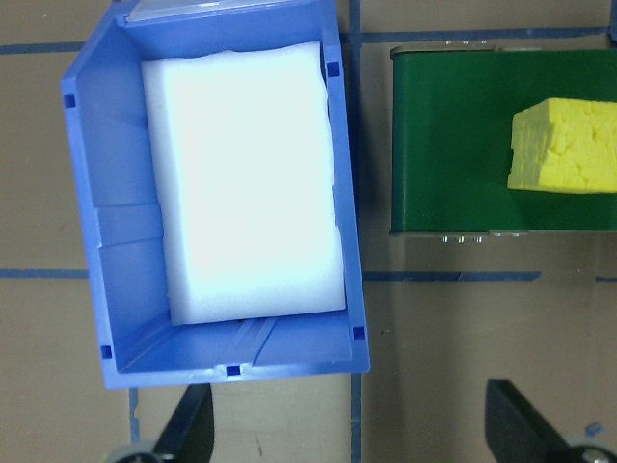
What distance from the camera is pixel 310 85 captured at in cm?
40.9

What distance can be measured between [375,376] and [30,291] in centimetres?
38.5

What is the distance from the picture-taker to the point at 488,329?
45.3 centimetres

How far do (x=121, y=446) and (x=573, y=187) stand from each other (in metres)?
0.509

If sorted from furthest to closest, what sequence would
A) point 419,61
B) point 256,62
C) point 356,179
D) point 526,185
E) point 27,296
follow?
point 27,296
point 356,179
point 256,62
point 419,61
point 526,185

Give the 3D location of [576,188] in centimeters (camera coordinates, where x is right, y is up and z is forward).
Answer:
(18.4, 3.0, 31.0)

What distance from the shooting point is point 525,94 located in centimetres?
36.6

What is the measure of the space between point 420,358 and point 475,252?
12.3cm

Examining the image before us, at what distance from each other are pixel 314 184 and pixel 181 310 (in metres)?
0.178

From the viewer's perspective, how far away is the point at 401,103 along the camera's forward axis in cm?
37.5

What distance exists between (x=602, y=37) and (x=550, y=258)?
0.708 feet

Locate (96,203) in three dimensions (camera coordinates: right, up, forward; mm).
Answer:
(-161, 22, 334)

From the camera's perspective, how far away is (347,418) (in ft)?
1.550

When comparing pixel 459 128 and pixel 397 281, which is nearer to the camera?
pixel 459 128

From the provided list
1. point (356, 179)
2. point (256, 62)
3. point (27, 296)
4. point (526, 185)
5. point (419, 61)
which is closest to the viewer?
point (526, 185)

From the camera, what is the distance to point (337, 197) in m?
0.313

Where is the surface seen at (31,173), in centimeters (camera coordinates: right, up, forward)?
(-30.0, 6.3, 47.6)

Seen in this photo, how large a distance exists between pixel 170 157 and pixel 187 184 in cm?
3.0

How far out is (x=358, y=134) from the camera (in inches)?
17.53

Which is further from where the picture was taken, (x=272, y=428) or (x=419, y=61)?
(x=272, y=428)

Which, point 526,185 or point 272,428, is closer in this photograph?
point 526,185

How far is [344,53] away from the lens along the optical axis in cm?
44.0

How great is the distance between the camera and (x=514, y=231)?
0.376m
